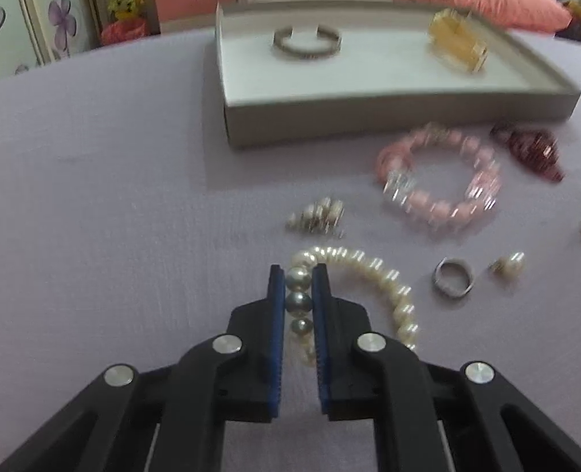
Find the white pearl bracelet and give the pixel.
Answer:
(380, 280)

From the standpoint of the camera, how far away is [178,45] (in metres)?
0.316

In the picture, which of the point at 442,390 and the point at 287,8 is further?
the point at 287,8

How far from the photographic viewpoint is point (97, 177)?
206mm

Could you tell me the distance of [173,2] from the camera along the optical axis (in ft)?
4.791

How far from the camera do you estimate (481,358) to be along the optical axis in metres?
0.141

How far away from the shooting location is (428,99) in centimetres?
21.0

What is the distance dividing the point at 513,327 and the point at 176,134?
0.240m

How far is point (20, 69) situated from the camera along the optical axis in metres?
0.882

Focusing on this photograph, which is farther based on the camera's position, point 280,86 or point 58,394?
point 280,86

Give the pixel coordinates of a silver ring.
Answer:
(455, 277)

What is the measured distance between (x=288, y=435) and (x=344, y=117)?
18.1 cm

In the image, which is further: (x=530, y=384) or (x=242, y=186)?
(x=242, y=186)

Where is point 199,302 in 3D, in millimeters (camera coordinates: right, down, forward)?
(-42, 32, 160)

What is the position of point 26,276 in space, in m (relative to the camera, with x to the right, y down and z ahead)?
(-0.153, 0.029, 0.161)

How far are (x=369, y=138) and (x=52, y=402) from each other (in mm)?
244

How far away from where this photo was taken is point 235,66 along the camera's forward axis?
28.1 centimetres

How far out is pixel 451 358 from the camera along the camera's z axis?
0.142 m

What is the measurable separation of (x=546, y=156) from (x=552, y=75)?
0.419ft
